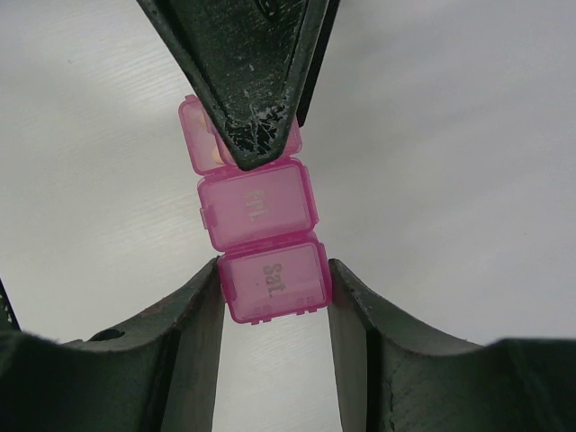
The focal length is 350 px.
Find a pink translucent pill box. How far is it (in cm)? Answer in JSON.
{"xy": [258, 213], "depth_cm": 12.3}
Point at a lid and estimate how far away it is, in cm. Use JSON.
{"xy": [268, 283], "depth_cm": 12.7}
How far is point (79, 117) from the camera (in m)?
0.314
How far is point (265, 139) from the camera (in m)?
0.088
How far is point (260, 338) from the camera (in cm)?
32.3
